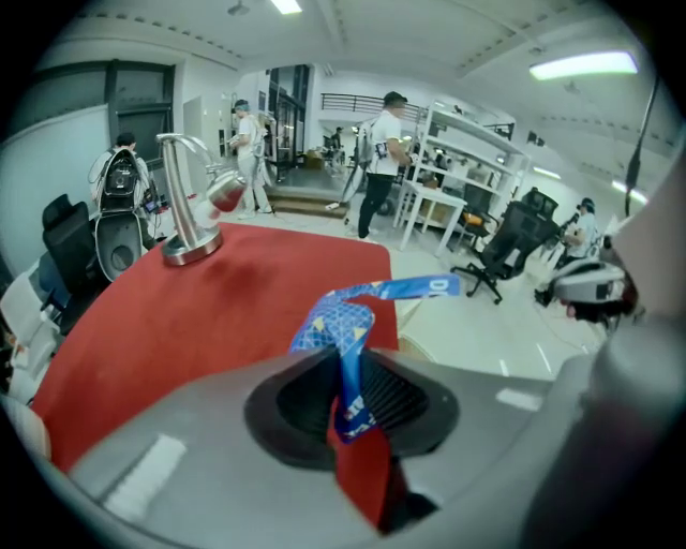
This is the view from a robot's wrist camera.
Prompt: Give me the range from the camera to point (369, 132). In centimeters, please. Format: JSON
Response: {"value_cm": 126.6}

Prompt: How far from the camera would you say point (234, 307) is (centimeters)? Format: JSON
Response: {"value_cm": 19.8}

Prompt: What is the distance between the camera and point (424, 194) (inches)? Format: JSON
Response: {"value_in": 58.3}

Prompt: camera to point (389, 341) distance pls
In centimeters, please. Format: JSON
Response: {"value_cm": 18.7}

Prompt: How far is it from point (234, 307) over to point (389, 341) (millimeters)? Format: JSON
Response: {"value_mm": 215}

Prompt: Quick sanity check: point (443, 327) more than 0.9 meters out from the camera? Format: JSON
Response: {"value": true}

